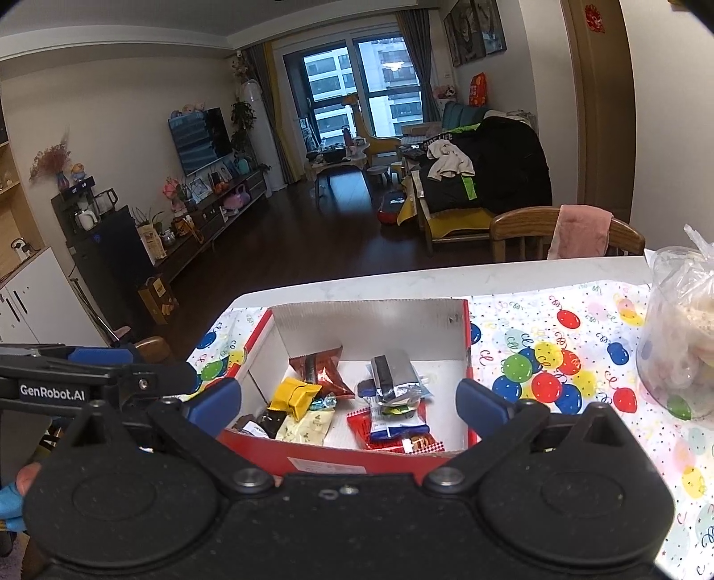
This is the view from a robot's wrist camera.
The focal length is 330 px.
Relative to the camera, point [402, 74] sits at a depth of 155 inches.
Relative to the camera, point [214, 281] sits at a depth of 102 inches.
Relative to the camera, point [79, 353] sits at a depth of 7 inches.
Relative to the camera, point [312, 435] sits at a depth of 15 inches.
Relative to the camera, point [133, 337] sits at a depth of 82 inches.
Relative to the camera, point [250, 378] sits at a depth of 16 inches.
